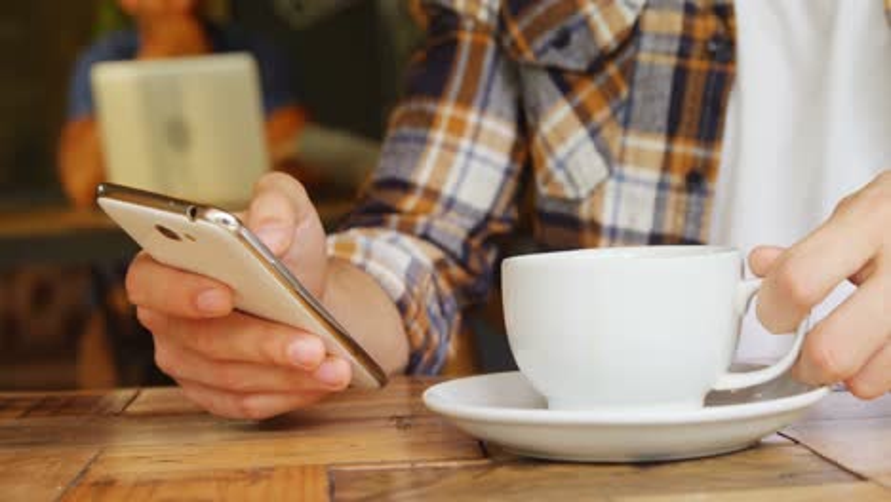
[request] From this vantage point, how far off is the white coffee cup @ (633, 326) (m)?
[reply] 0.877
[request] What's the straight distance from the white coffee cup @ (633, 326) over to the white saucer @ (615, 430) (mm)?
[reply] 49
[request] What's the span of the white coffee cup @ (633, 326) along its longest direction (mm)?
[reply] 119
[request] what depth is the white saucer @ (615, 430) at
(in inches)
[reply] 33.4
